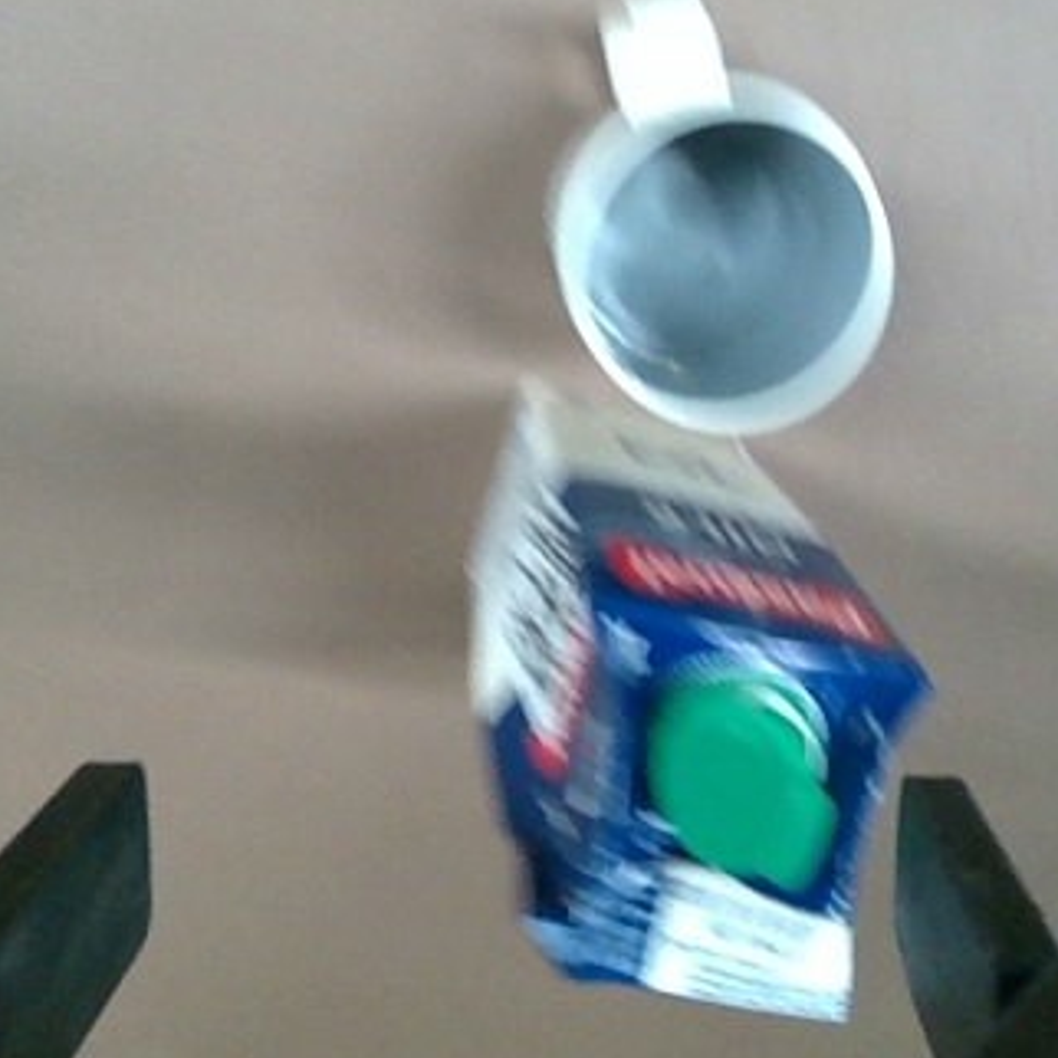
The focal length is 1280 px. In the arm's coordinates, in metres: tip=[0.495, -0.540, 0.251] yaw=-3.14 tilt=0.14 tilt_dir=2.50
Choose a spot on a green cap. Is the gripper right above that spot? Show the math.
Green cap: at (737, 760)
Spot straight below the gripper: (488, 423)
Gap right in the image ≈ 0.038 m
Gap up in the image ≈ -0.013 m
Image right, in the arm's axes = (cos(yaw), sin(yaw)) = (cos(-3.14), sin(-3.14)) = (-1.000, -0.002)
Image up, in the arm's axes = (-sin(yaw), cos(yaw)) = (0.002, -1.000)
Move = gap right * image right + gap up * image up = 0.038 * (-1.000, -0.002) + (-0.013) * (0.002, -1.000) = (-0.038, 0.013) m
New position = tip + move = (0.495, -0.540) + (-0.038, 0.013) = (0.457, -0.527) m
Length of the move = sqrt((-0.038)^2 + 0.013^2) = 0.040 m
Lined up (within 0.02 m)? 0.040 >= 0.02, so no
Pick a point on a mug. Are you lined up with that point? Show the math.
Mug: at (721, 248)
Spot straight below the gripper: (488, 423)
Gap right in the image ≈ 0.077 m
Gap up in the image ≈ 0.056 m
Image right, in the arm's axes = (cos(yaw), sin(yaw)) = (cos(-3.14), sin(-3.14)) = (-1.000, -0.002)
Image up, in the arm's axes = (-sin(yaw), cos(yaw)) = (0.002, -1.000)
Move = gap right * image right + gap up * image up = 0.077 * (-1.000, -0.002) + 0.056 * (0.002, -1.000) = (-0.077, -0.056) m
New position = tip + move = (0.495, -0.540) + (-0.077, -0.056) = (0.418, -0.596) m
Length of the move = sqrt((-0.077)^2 + (-0.056)^2) = 0.095 m
Lined up (within 0.02 m)? 0.095 >= 0.02, so no
